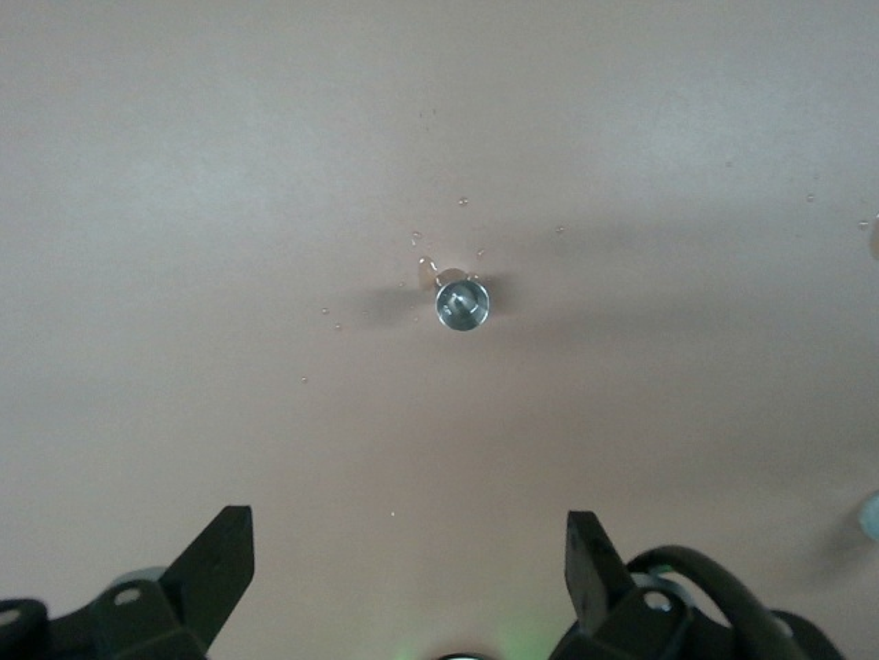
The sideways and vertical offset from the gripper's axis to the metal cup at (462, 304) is 0.026 m right and 0.062 m up.
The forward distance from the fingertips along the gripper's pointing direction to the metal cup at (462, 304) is 0.325 m.
